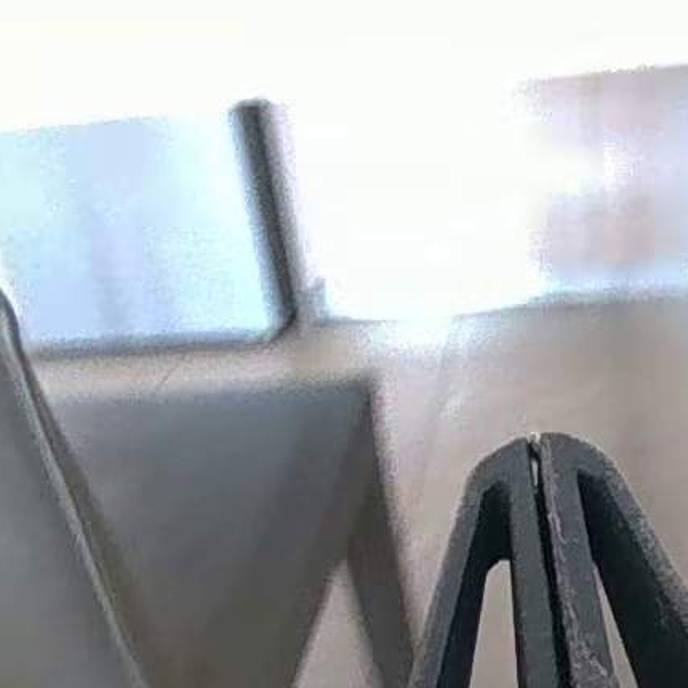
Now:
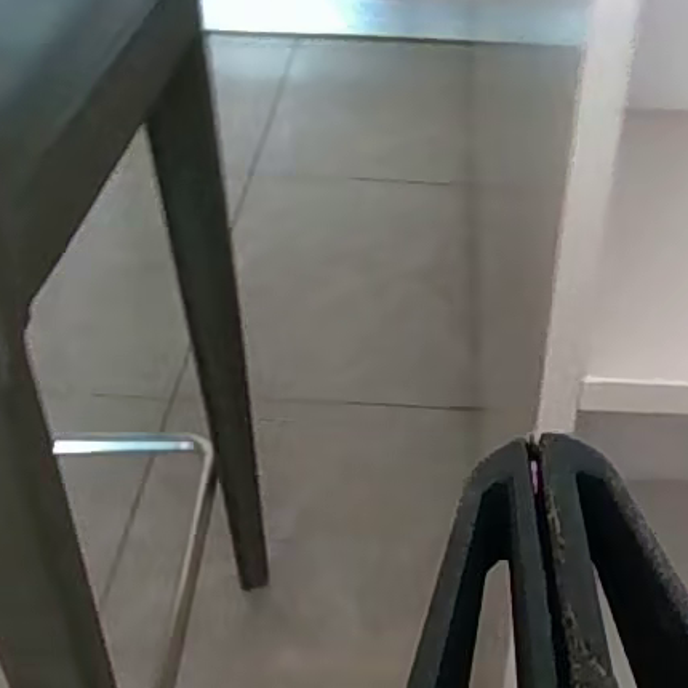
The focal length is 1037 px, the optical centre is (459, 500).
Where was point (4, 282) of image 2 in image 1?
out of view
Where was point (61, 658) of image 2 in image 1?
out of view
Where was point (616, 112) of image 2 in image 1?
out of view
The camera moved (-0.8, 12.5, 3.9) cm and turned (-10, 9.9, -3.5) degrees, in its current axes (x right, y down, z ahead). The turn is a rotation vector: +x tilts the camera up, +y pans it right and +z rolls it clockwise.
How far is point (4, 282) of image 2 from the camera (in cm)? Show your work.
In image 1: out of view, so can't triangulate
Estimated depth ≈ 34.3 cm
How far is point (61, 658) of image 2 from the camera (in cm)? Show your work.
In image 1: out of view, so can't triangulate
Estimated depth ≈ 43.8 cm
